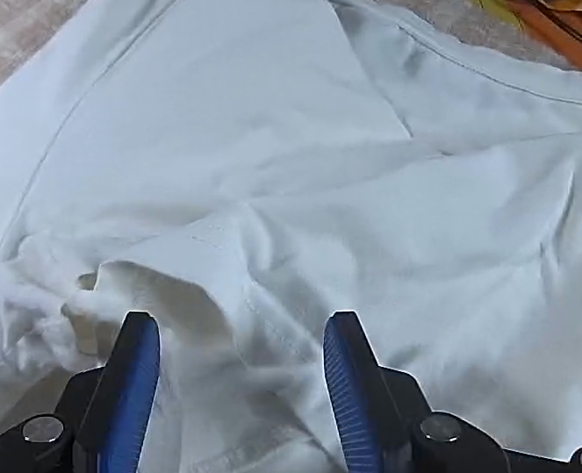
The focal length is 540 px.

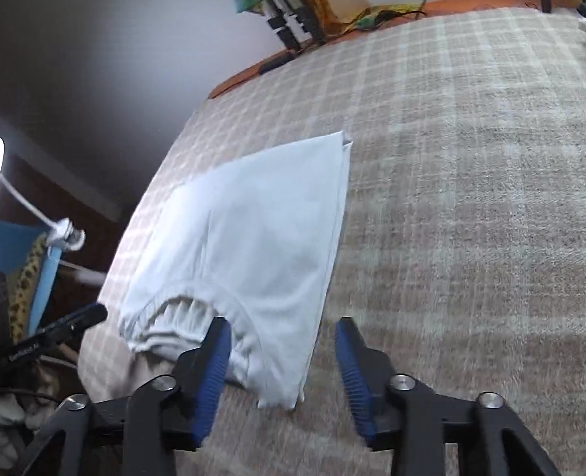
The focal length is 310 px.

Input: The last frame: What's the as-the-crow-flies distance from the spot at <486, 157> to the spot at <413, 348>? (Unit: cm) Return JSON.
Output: {"answer_cm": 13.0}
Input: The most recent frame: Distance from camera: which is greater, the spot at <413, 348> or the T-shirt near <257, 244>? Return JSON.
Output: {"answer": "T-shirt near <257, 244>"}
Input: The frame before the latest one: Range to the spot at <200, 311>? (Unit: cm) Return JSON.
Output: {"answer_cm": 12.5}
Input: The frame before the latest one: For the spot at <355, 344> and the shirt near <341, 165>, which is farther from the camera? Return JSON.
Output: {"answer": "shirt near <341, 165>"}
